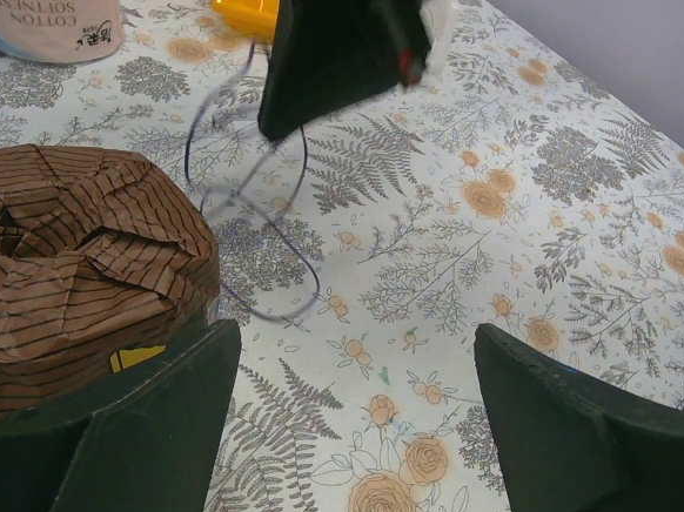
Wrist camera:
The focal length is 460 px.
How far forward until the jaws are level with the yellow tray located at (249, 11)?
around 39.9 centimetres
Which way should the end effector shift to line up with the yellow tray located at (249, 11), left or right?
left
